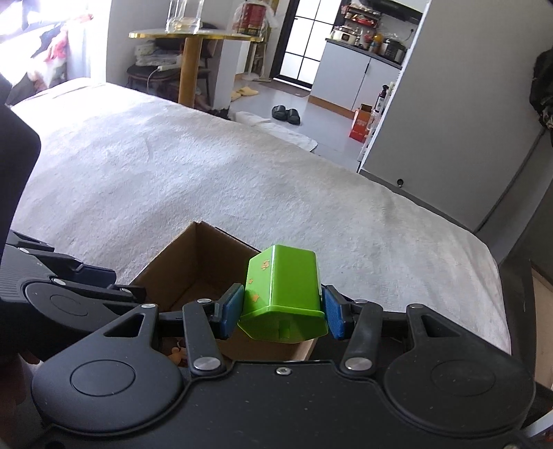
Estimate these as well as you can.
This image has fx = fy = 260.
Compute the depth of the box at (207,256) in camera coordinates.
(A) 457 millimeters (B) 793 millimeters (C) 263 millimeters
C
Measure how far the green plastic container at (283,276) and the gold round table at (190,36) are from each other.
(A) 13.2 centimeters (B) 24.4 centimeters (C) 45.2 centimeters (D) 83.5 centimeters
D
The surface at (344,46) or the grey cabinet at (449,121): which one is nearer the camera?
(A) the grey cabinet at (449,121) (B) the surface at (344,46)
A
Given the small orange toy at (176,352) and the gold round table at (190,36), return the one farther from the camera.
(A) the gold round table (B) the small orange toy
A
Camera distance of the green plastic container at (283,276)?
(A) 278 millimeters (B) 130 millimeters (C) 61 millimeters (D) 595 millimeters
B
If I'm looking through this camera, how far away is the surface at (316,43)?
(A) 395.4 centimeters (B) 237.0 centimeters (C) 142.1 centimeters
B
